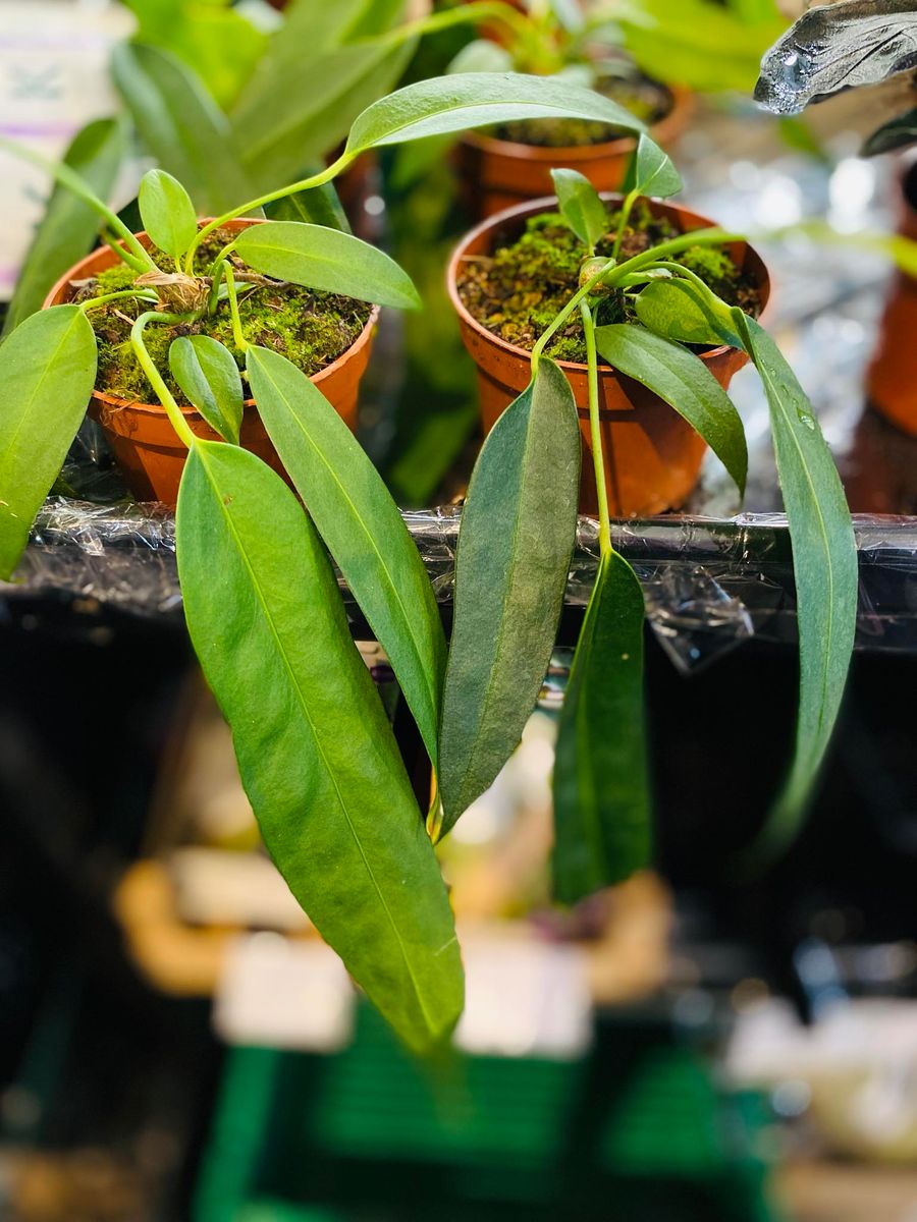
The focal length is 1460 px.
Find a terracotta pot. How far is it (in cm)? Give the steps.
Position in the image: (152, 423)
Opposite edges: (88, 408), (355, 396)
Span in the image = sqrt((355 - 88)^2 + (408 - 396)^2) = 267 px
True span ≈ 7.0 cm
Distance = focal length * true span / span in the image = 1460 * 7.0 / 267 = 38.3 cm
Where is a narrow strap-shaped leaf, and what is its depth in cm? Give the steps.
Position in the image: (314, 739)
Opposite edges: (202, 446), (432, 1043)
Span in the image = sqrt((432 - 202)^2 + (1043 - 446)^2) = 640 px
True span ≈ 15.1 cm
Distance = focal length * true span / span in the image = 1460 * 15.1 / 640 = 34.4 cm
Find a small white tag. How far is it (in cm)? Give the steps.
Position in the image: (283, 995)
Opposite edges: (220, 982), (353, 1010)
Span in the image = sqrt((353 - 220)^2 + (1010 - 982)^2) = 136 px
True span ≈ 5.9 cm
Distance = focal length * true span / span in the image = 1460 * 5.9 / 136 = 63.3 cm
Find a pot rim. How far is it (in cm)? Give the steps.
Position in the image: (183, 407)
Opposite edges: (42, 307), (367, 341)
Span in the image = sqrt((367 - 42)^2 + (341 - 307)^2) = 327 px
True span ≈ 8.6 cm
Distance = focal length * true span / span in the image = 1460 * 8.6 / 327 = 38.4 cm
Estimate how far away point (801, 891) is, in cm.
64.4
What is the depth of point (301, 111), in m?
0.44
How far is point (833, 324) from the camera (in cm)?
52.0
